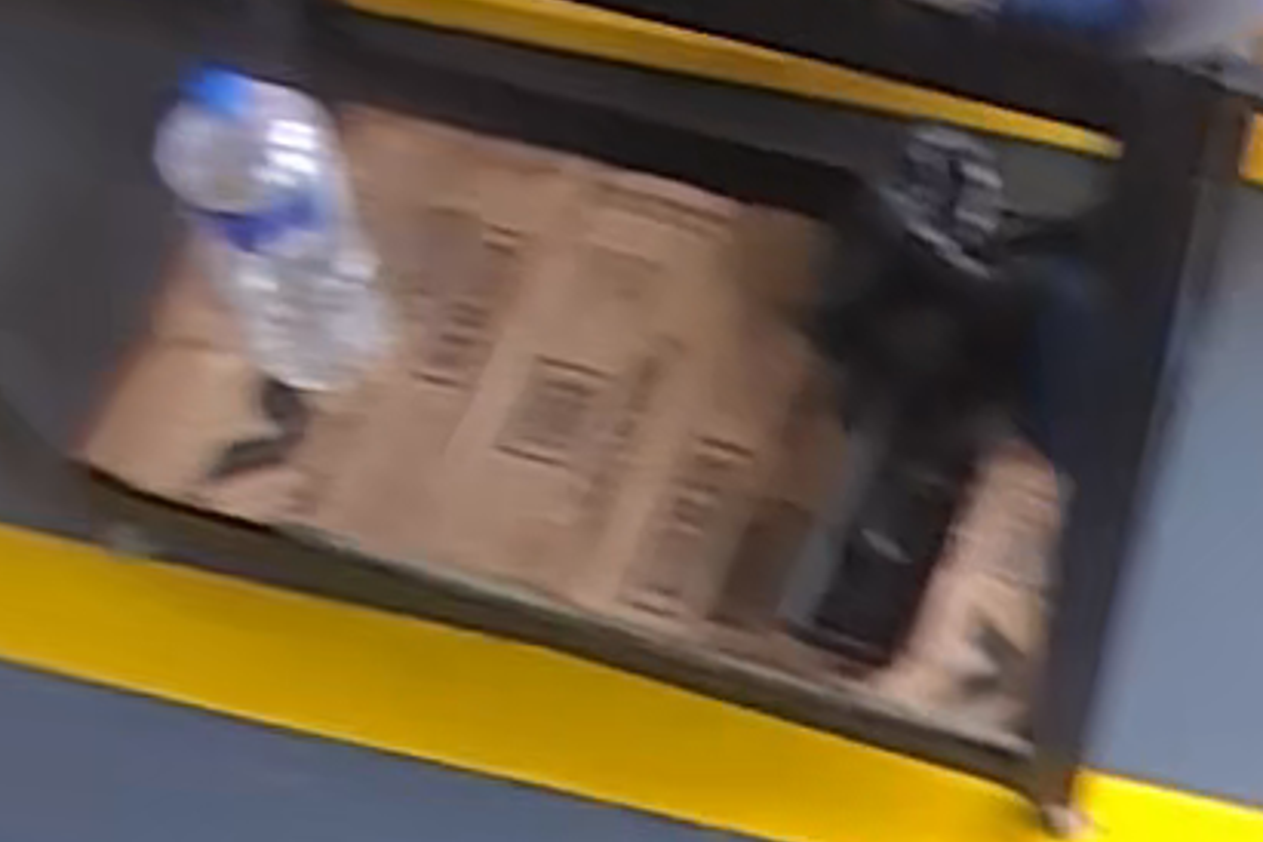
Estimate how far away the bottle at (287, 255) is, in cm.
141.4
